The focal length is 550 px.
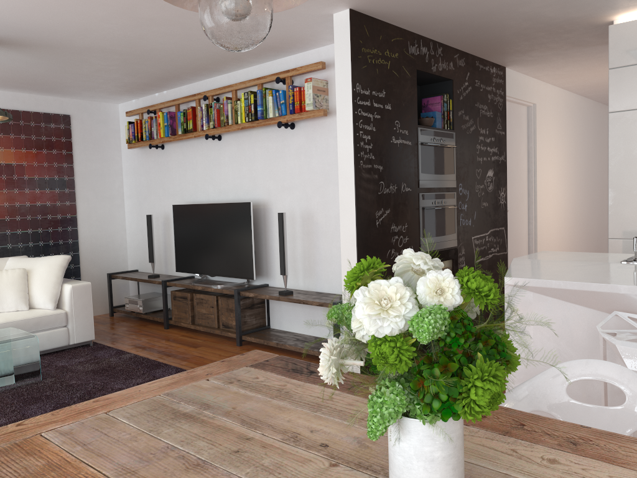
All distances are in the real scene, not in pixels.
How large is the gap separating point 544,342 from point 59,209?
5.40m

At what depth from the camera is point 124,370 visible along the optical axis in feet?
13.9

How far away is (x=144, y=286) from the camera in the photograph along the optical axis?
21.6 ft

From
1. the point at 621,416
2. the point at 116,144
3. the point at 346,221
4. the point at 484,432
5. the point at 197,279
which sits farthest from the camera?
the point at 116,144

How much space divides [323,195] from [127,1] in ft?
6.69

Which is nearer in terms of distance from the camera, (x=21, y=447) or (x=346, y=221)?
(x=21, y=447)

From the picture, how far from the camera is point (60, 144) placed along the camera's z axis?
20.2ft

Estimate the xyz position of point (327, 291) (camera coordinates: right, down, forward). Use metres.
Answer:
(0.08, 0.44, 4.64)

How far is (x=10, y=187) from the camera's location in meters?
5.77

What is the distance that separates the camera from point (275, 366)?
1.78 m

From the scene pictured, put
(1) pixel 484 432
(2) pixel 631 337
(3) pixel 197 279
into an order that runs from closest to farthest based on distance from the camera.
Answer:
(1) pixel 484 432 < (2) pixel 631 337 < (3) pixel 197 279

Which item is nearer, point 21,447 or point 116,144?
point 21,447

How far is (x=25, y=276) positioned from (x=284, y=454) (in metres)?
4.44

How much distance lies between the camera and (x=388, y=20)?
3867 millimetres

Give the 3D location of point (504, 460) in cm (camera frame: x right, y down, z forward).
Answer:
(37, 44, 111)

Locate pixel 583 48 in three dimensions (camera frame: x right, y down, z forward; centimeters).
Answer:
(232, -166, 483)

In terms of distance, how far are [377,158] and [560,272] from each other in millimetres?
1608

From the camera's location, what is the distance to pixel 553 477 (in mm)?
1032

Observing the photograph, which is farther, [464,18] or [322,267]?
[322,267]

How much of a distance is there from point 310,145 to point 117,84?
2.31m

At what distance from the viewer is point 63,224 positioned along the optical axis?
20.3ft

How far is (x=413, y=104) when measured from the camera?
13.7ft

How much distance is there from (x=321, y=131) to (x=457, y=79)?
126cm
